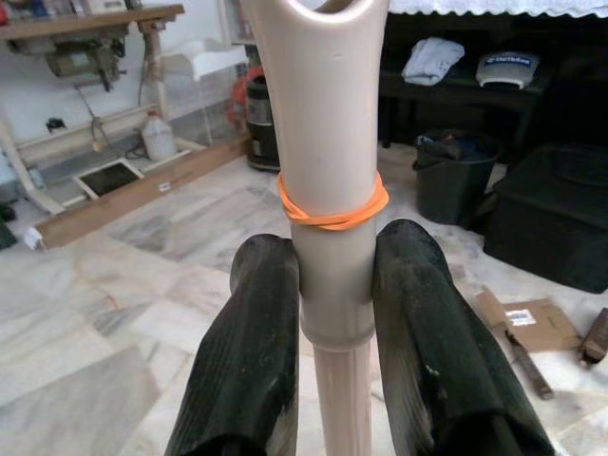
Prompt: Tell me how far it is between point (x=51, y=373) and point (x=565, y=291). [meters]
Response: around 1.40 meters

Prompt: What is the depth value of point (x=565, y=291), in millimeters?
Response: around 1093 millimeters

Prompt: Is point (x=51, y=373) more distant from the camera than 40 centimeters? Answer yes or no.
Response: yes

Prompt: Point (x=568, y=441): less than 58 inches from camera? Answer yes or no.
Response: yes

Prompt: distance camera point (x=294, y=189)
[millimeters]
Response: around 80 millimeters

